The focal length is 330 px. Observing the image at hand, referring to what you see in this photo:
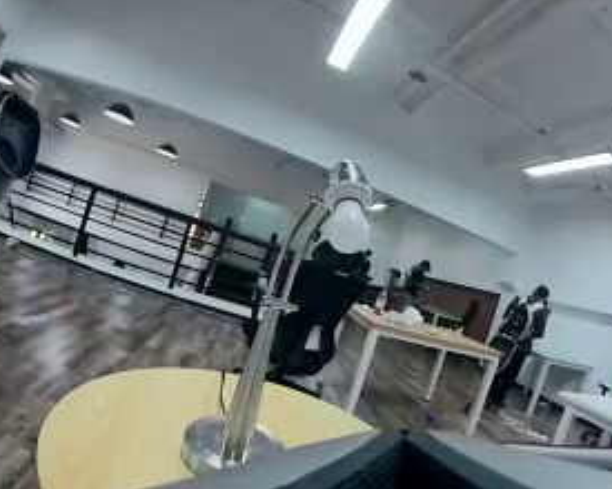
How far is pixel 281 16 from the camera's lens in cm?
368.4

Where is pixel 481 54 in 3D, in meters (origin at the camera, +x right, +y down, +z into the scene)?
(1.617, -1.928, 2.759)

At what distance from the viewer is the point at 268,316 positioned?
18.31 inches

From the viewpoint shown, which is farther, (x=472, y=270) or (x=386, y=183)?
(x=472, y=270)

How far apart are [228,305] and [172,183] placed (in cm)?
301.0

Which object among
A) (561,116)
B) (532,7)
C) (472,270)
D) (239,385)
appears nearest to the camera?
(239,385)

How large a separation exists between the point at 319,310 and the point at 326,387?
110.2cm

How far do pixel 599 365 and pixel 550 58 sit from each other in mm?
3621

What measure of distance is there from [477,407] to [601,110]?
10.607 ft

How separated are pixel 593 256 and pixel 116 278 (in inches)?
240.52

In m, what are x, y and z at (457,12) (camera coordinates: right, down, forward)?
(1.284, -2.233, 2.596)

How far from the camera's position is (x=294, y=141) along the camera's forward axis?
4.25m

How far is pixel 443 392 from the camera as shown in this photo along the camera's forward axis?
325.3cm

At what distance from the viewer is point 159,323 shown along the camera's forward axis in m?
3.03

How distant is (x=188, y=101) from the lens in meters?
4.08

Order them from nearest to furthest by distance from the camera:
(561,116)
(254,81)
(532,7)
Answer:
(532,7) < (561,116) < (254,81)

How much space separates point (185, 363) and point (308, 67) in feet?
12.12

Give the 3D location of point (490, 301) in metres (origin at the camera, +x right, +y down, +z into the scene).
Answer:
(3.080, 0.966, 5.023)

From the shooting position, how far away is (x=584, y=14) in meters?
1.76

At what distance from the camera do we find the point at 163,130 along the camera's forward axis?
6.10 metres

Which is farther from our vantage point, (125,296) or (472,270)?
(472,270)

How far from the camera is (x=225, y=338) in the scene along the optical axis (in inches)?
125.64

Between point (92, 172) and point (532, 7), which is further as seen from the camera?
point (92, 172)
